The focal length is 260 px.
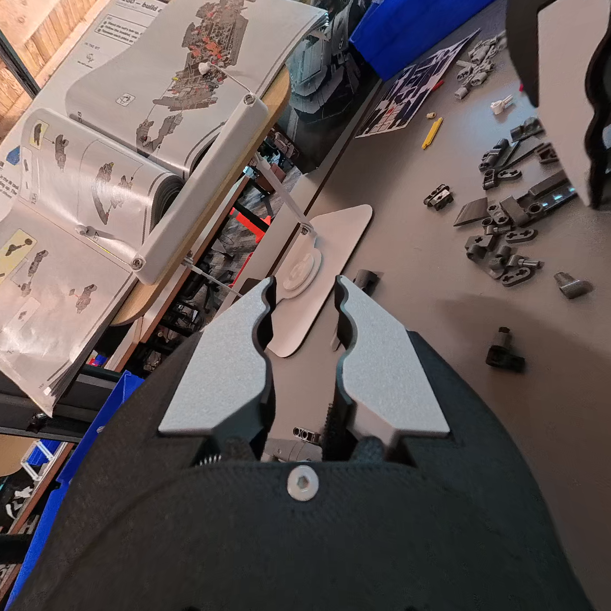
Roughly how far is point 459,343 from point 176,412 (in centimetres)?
17.0

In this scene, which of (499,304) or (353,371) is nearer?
(353,371)

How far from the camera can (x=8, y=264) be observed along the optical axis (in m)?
0.272

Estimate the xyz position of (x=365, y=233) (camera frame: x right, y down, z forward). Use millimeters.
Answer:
(73, -89, 315)

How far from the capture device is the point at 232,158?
0.255 m

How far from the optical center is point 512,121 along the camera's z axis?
8.97 inches

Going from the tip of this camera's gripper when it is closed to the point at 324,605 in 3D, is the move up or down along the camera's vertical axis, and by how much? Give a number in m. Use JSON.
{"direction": "down", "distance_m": 0.058}

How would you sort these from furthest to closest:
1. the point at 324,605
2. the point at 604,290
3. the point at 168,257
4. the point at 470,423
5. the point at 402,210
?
the point at 402,210
the point at 168,257
the point at 604,290
the point at 470,423
the point at 324,605

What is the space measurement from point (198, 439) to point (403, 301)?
0.642 feet

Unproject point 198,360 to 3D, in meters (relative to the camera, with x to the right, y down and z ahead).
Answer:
(-0.034, 0.018, 0.081)

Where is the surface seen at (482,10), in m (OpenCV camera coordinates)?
(0.256, -0.427, 0.371)

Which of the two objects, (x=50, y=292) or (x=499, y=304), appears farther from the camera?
(x=50, y=292)

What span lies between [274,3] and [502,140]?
302 millimetres

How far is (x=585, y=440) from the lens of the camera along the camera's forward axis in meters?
0.111

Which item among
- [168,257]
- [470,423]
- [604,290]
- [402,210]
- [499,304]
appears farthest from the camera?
[402,210]

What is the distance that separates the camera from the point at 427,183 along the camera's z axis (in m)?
0.273

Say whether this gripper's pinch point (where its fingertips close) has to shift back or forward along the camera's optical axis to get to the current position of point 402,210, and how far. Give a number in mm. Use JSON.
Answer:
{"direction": "forward", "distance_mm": 131}

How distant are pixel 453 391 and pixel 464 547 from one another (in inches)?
1.46

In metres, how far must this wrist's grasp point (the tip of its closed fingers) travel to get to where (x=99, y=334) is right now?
0.228

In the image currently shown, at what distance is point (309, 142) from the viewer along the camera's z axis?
1.822ft

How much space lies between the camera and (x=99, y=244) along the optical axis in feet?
0.856

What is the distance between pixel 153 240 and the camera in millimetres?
234

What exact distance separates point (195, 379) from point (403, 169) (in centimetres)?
34.8

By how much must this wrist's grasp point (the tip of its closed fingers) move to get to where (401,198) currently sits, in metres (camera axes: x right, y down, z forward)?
(0.110, -0.108, 0.143)

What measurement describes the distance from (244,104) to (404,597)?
1.051 feet

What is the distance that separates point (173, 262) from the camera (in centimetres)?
25.3

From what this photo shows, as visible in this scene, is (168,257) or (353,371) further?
(168,257)
